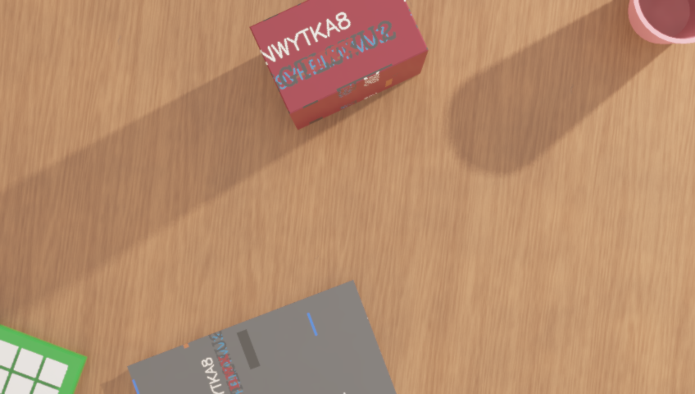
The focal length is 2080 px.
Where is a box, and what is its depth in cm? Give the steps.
Location: (338, 53)
Opposite edges: (273, 78), (412, 14)
Apparent span = √((412 − 273)² + (78 − 14)²) = 153 px
Actual span ≈ 9.7 cm
Distance from the camera = focal length × actual span / apparent span = 2080 × 9.7 / 153 = 131.9 cm
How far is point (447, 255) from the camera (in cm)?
150.1
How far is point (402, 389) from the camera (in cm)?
149.9
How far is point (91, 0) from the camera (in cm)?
150.7
